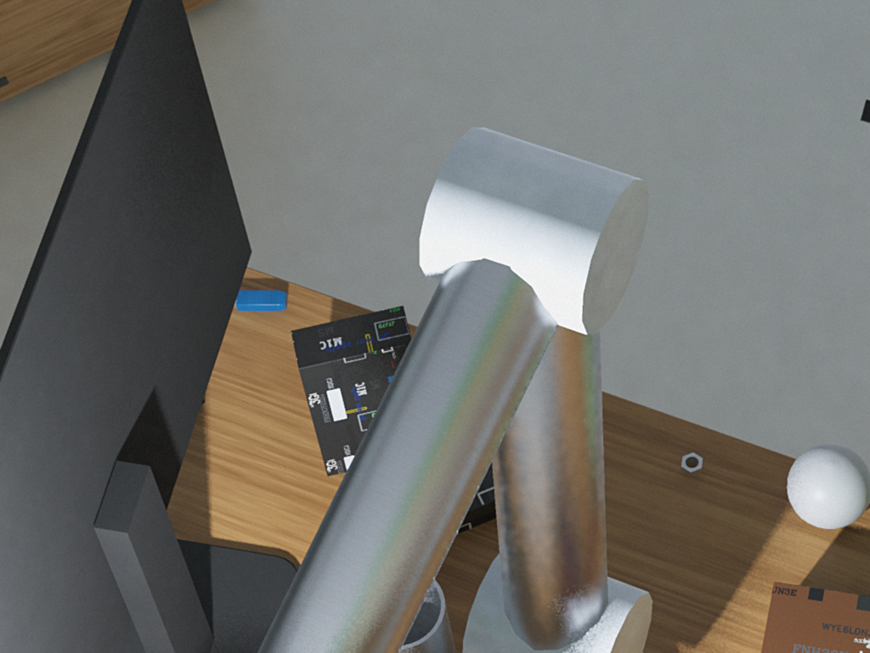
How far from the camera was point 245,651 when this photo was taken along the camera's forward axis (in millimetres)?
2270

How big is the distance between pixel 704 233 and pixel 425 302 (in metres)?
0.341

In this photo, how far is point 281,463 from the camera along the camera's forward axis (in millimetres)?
2372

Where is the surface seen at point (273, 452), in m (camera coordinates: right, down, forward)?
(-0.132, 0.104, 2.379)

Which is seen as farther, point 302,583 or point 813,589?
point 813,589

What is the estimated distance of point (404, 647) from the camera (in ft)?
7.021

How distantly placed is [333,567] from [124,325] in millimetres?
396

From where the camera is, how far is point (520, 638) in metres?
2.079

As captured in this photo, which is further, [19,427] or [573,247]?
[19,427]

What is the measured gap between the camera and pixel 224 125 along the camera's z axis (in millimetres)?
3599

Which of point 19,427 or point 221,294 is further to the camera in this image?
point 221,294

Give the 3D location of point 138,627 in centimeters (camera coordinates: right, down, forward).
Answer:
(-22.0, 22.3, 215.6)

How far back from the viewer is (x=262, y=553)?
7.602 ft

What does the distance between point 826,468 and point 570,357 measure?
0.493 meters

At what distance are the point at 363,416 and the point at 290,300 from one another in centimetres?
20.0

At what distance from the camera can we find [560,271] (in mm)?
1708

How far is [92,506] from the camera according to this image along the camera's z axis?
2.026m
